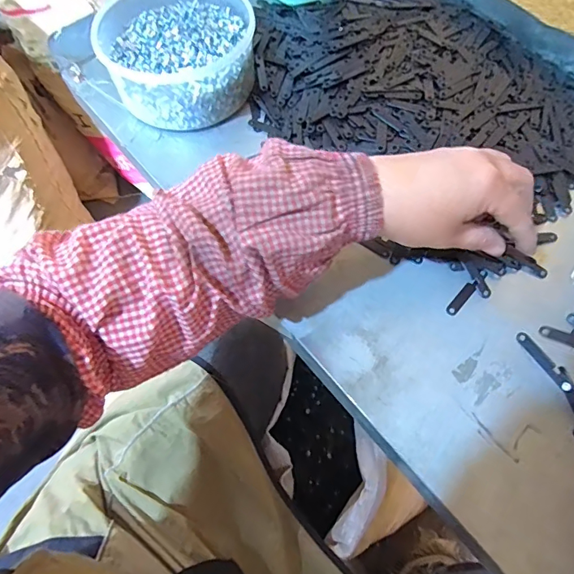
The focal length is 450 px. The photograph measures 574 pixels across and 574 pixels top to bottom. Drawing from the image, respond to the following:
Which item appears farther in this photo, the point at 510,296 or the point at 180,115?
the point at 180,115

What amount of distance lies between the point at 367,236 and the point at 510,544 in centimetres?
22.1

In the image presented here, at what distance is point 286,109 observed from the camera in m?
0.46

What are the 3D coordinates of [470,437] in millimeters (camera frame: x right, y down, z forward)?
(131, 108, 318)

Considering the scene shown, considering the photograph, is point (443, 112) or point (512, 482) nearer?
point (512, 482)

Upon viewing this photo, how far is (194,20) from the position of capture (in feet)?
1.52

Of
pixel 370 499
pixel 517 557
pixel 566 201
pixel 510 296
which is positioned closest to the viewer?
pixel 517 557

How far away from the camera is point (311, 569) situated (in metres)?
0.49

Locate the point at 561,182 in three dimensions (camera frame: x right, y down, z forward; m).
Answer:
(0.248, -0.094, 0.409)

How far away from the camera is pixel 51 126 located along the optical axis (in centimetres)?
129.7

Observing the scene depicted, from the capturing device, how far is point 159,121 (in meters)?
0.45

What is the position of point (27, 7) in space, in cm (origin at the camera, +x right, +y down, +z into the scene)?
(-57.2, -61.5, 101.6)

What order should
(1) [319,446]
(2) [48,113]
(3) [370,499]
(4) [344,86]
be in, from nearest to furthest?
(4) [344,86]
(3) [370,499]
(1) [319,446]
(2) [48,113]

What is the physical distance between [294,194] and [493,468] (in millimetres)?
231

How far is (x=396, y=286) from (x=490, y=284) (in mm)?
78

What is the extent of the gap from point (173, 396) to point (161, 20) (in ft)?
1.29

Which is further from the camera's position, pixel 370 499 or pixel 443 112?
pixel 370 499

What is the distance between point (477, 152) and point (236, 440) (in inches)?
14.80

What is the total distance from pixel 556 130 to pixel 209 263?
1.177 ft

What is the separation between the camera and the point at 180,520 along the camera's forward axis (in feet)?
1.46

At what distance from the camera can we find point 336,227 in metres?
0.28

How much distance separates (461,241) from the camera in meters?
0.32

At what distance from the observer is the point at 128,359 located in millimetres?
284
